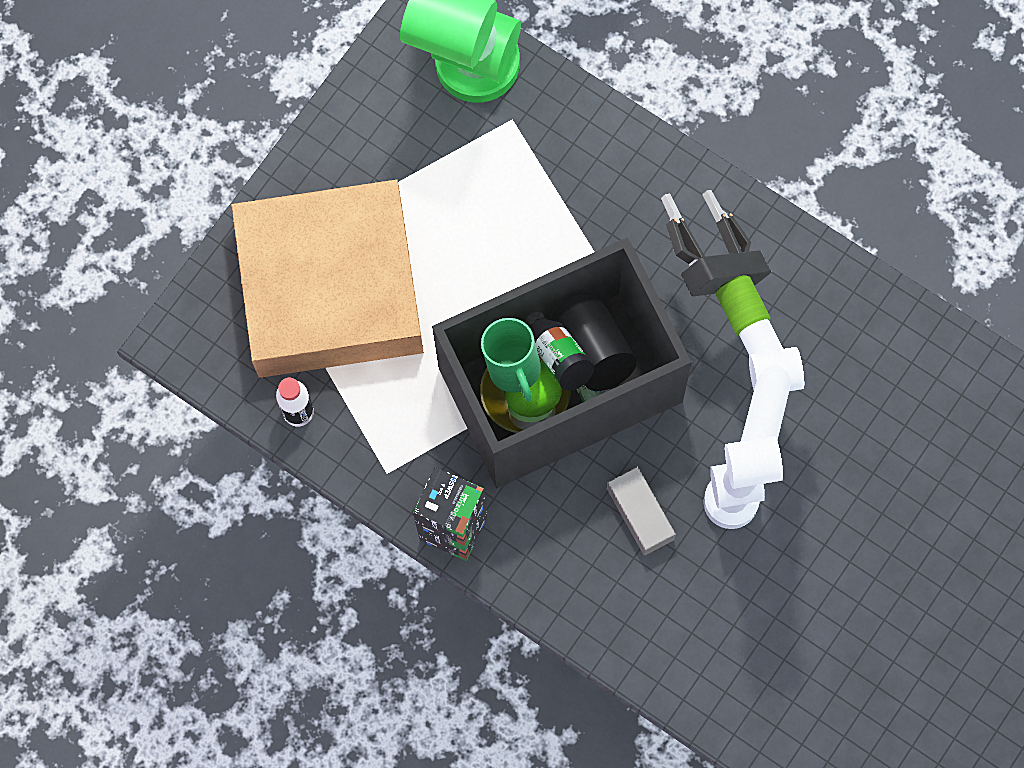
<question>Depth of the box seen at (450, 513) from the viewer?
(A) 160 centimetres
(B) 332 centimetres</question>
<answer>B</answer>
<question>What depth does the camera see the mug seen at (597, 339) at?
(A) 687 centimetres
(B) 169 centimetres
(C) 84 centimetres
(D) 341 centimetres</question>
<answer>D</answer>
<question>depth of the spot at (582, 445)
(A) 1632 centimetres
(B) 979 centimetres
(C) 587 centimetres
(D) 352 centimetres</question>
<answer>D</answer>
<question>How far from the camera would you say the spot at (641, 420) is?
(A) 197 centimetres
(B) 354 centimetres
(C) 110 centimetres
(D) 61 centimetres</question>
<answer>B</answer>
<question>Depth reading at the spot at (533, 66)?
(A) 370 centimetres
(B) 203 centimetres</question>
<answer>A</answer>
